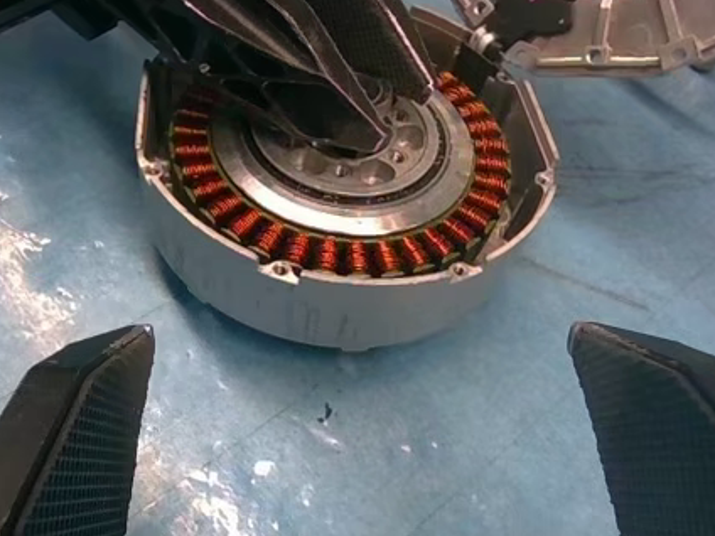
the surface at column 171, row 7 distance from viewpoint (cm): 13.2
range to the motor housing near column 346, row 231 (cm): 13.6
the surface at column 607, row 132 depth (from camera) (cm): 21.0
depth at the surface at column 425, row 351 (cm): 15.7
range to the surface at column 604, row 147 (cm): 20.6
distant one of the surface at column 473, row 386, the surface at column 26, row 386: surface at column 473, row 386
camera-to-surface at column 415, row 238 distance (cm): 14.0
